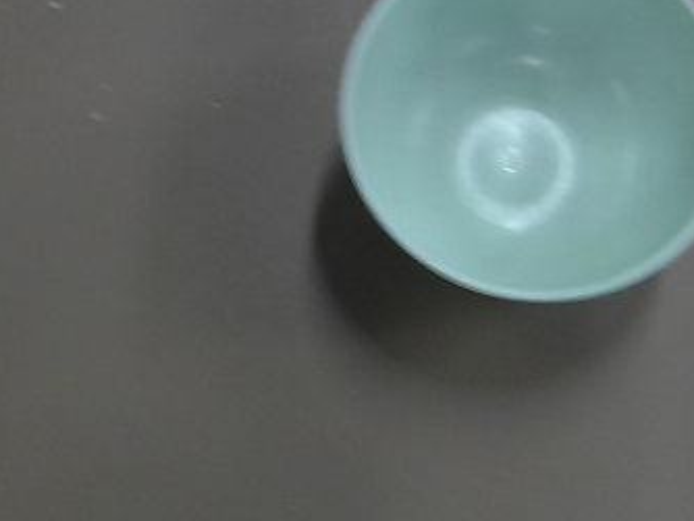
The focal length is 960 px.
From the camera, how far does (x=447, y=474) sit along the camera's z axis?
0.350 metres

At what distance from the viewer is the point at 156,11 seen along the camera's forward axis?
0.394 metres

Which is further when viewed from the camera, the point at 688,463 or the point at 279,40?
the point at 279,40

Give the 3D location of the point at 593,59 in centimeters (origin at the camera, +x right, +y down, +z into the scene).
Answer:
(9.5, -7.7, 36.8)

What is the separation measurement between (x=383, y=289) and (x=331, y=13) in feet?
0.381

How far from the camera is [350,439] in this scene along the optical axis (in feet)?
1.160

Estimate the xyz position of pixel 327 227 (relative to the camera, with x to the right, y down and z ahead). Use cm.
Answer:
(-0.8, -1.3, 37.2)

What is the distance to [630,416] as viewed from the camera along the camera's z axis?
0.355 metres

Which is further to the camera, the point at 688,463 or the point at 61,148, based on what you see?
the point at 61,148

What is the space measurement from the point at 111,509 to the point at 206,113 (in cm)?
15.6

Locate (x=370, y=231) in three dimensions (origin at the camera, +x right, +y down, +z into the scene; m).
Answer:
(0.009, -0.011, 0.372)

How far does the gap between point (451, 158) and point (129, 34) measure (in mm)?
139

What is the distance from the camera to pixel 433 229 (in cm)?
35.6

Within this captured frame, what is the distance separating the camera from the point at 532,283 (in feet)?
1.072

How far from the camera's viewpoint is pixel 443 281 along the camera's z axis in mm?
367

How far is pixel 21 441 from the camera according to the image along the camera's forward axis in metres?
0.354

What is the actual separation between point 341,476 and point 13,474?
11.9 cm

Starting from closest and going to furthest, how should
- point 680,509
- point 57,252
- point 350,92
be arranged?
point 350,92 < point 680,509 < point 57,252

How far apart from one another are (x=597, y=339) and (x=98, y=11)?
0.237 metres

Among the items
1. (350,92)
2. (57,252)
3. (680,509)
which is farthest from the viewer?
(57,252)

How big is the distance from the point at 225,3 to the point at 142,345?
0.469 feet

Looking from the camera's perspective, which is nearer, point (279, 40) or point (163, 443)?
point (163, 443)

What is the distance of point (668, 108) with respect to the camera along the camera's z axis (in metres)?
0.350
